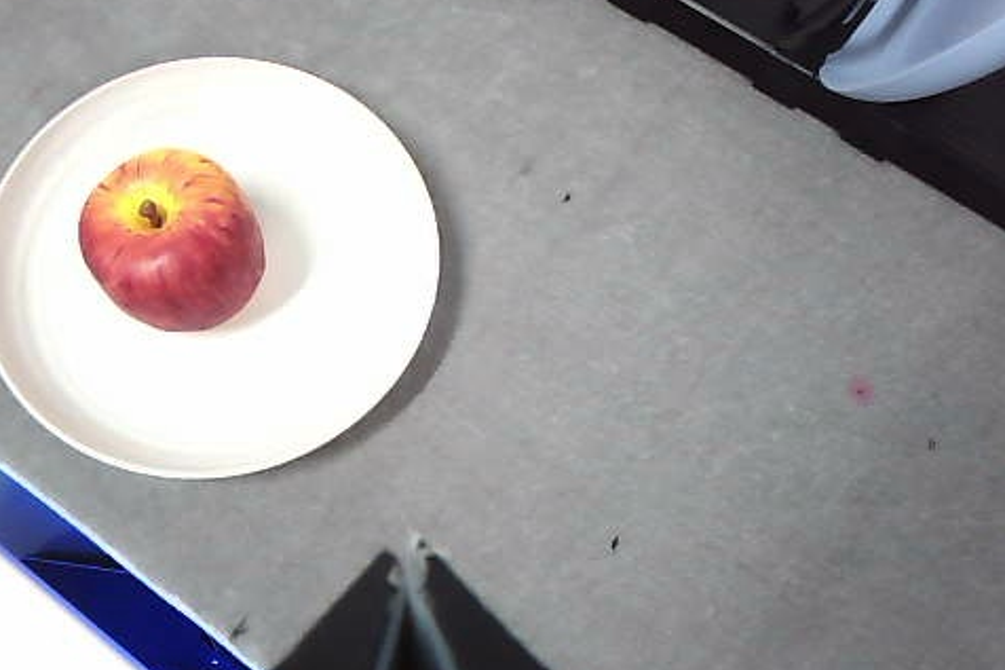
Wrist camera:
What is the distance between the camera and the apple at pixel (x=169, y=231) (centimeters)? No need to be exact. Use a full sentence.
Measured from the camera, the apple at pixel (x=169, y=231) is 37 centimeters away.
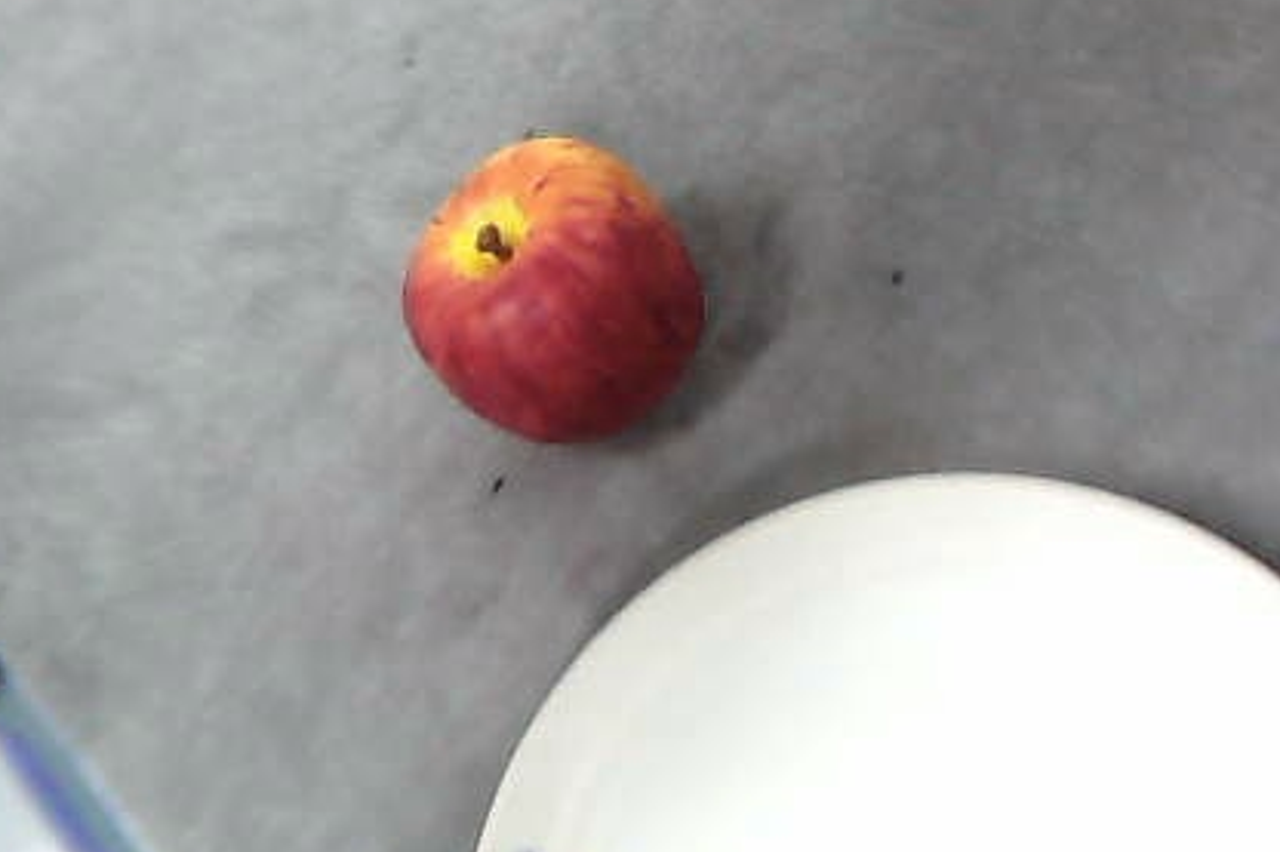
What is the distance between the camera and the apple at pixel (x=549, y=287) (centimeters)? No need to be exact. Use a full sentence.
Measured from the camera, the apple at pixel (x=549, y=287) is 33 centimeters away.
